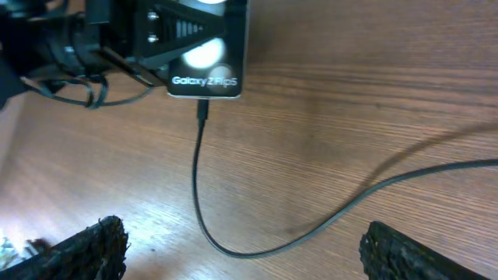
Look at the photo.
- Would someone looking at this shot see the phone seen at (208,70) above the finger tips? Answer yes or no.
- Yes.
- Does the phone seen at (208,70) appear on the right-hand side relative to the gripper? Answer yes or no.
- No.
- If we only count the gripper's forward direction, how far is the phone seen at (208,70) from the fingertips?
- The phone seen at (208,70) is 16.0 cm ahead.
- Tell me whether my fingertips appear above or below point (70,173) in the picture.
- In the picture, the fingertips are below point (70,173).
